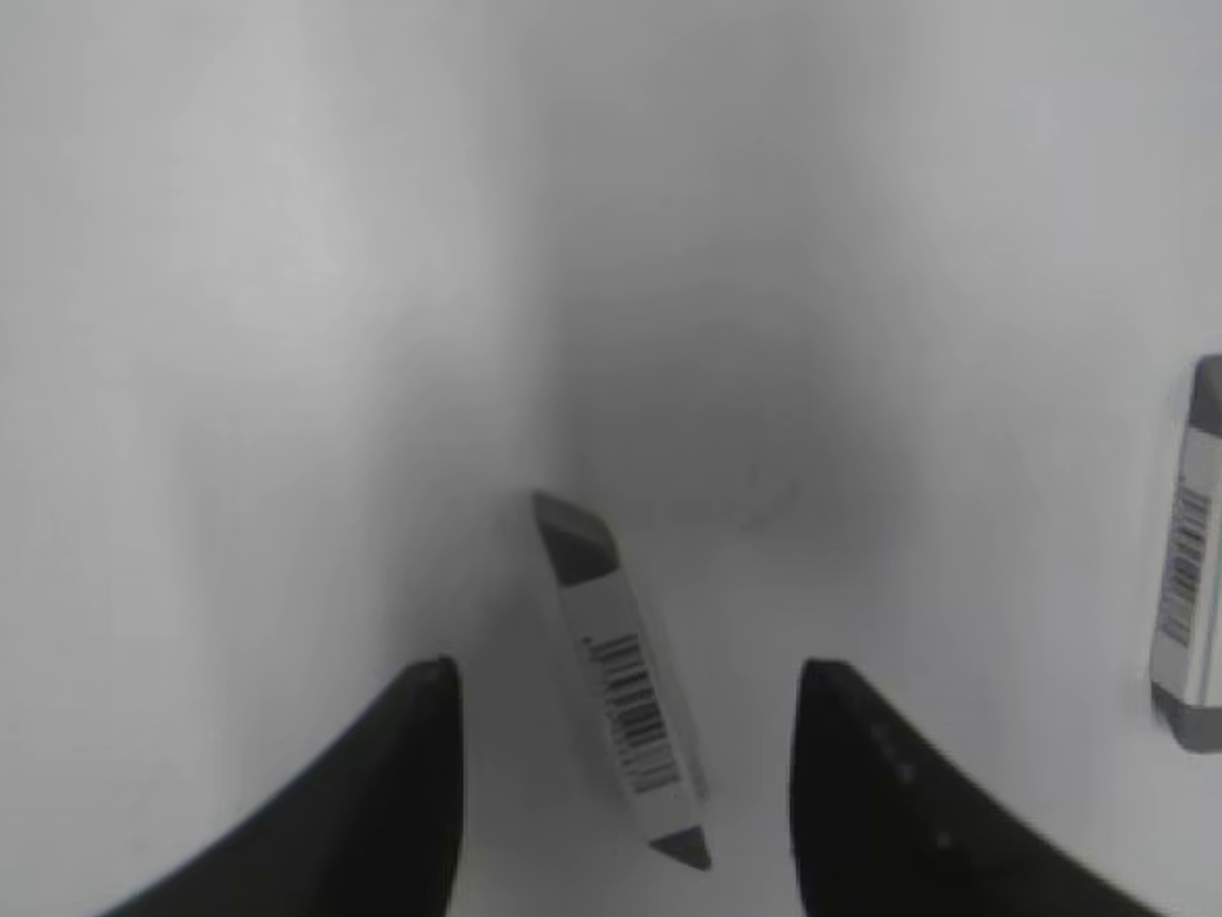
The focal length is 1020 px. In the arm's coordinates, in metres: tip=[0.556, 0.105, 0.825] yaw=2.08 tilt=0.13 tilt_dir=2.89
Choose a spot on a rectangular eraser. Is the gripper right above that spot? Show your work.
Rectangular eraser: at (1212, 643)
Spot straight below the gripper: (603, 635)
Error right in the image ≈ 0.101 m
Error up in the image ≈ -0.007 m
Image right, in the arm's axes = (cos(yaw), sin(yaw)) = (cos(2.08), sin(2.08)) = (-0.487, 0.873)
Image up, in the arm's axes = (-sin(yaw), cos(yaw)) = (-0.873, -0.487)
Move = error right * image right + error up * image up = 0.101 * (-0.487, 0.873) + (-0.007) * (-0.873, -0.487) = (-0.043, 0.092) m
Goal = tip + move = (0.556, 0.105) + (-0.043, 0.092) = (0.513, 0.197) m
Length of the move = sqrt((-0.043)^2 + 0.092^2) = 0.102 m
Lined up (within 0.02 m)? 0.102 >= 0.02, so no
